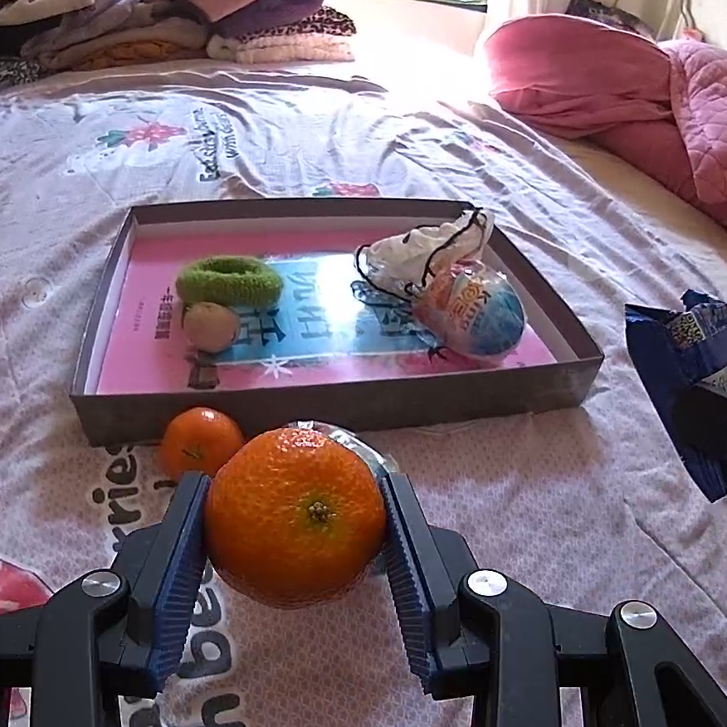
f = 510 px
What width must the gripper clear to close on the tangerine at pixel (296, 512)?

3.7 cm

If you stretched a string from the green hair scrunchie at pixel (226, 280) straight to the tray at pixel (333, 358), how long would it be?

7.9 cm

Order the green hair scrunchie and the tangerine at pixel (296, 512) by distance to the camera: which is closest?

the tangerine

